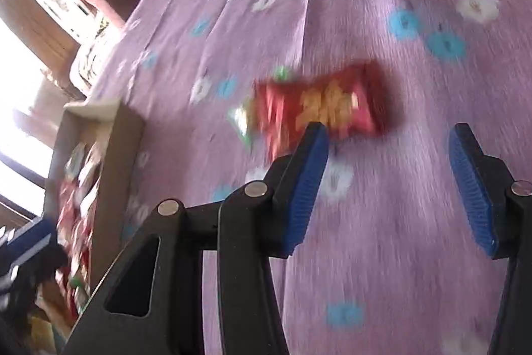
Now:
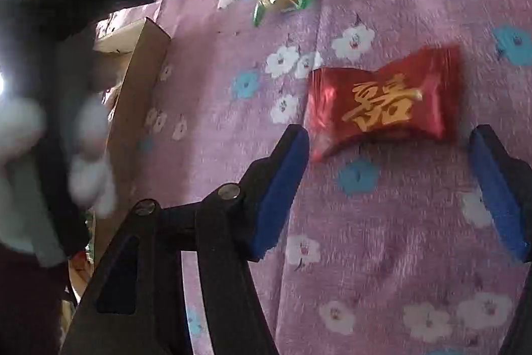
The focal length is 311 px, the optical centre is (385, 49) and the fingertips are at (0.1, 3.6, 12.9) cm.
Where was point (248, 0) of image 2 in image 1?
[221, 100]
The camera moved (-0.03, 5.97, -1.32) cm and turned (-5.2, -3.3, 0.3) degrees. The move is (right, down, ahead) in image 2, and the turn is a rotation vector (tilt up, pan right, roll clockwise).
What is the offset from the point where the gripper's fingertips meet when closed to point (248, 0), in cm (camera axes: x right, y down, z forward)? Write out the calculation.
Match in image 1: (221, 100)
Lens distortion: too large to triangulate
Depth ≈ 23.8 cm
Right of the camera ≈ -11.4 cm
Down from the camera ≈ -4.1 cm
Offset = (right, down, depth) - fingertips = (-11.4, -4.1, 23.8) - (0.1, 3.6, 12.9) = (-11.5, -7.7, 10.9) cm
Between the fingers? no
